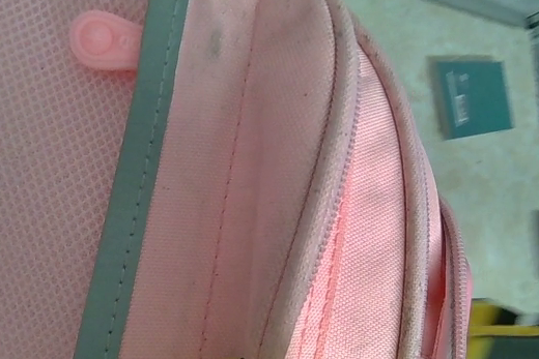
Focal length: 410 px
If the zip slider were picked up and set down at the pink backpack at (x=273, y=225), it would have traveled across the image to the right.
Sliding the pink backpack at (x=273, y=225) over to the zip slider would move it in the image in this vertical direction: up.
